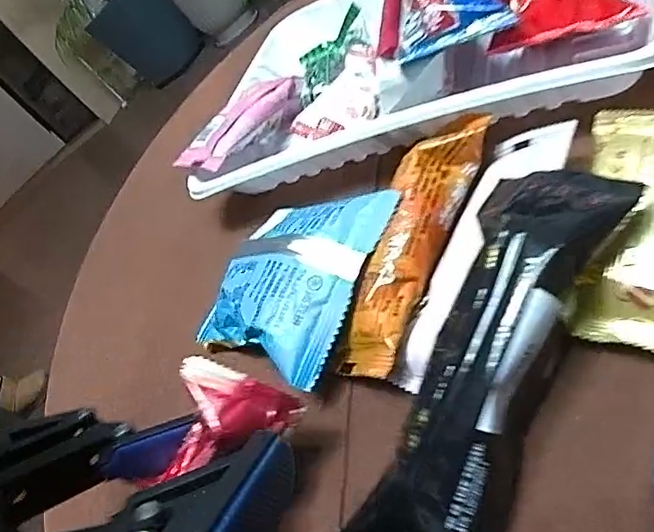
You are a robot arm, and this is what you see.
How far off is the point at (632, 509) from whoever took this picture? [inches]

5in.

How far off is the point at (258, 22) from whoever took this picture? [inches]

91in.

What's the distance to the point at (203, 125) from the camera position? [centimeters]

45cm.

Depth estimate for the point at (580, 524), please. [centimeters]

12cm.

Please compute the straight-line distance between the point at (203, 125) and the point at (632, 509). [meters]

0.43m.

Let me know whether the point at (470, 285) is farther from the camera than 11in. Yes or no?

No.

